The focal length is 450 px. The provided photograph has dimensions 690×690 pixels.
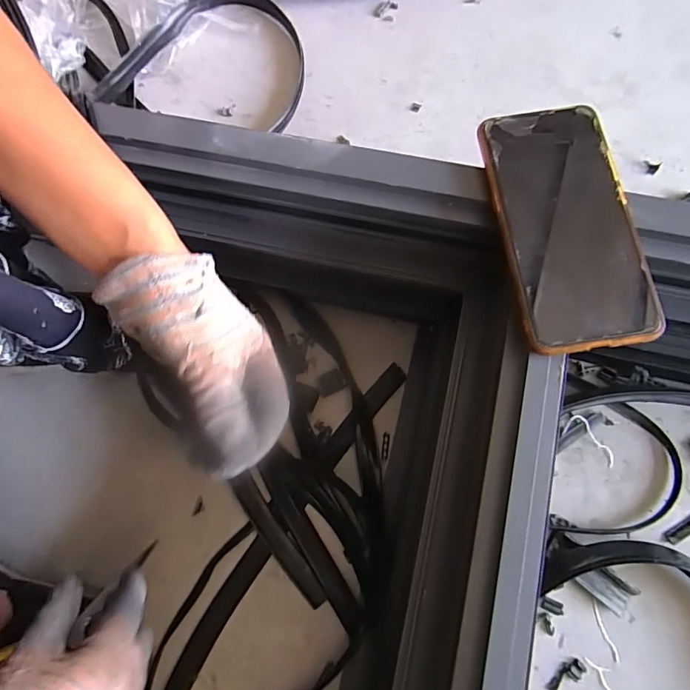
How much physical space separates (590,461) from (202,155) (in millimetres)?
464

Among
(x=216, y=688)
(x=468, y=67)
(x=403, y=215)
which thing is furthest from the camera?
(x=468, y=67)

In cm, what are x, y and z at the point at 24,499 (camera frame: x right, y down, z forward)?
(-35.3, 17.0, 49.3)

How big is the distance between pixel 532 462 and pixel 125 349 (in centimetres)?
29.9

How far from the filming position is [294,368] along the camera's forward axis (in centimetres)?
49.9

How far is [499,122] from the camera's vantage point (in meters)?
0.287

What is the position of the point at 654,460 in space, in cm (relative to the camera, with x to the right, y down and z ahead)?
(32.1, 11.9, 46.3)

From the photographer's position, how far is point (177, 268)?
234mm

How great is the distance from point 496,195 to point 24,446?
1.836ft

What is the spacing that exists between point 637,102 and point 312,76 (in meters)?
0.413

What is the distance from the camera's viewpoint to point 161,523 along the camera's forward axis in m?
0.463

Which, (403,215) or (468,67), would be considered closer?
(403,215)

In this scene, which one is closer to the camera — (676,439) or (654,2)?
(676,439)

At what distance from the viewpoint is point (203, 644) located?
1.438 feet

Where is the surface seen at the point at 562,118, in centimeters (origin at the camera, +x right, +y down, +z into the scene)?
(14.0, -14.6, 28.8)

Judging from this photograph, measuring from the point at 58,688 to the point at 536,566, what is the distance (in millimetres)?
275

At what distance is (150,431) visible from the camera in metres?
0.483

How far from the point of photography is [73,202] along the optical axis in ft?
0.753

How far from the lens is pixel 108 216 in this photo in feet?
0.765

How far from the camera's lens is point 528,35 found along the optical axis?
0.591 meters

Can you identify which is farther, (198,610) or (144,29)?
(144,29)

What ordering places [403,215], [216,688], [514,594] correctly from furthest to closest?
[216,688] → [403,215] → [514,594]

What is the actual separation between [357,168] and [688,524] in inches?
18.60
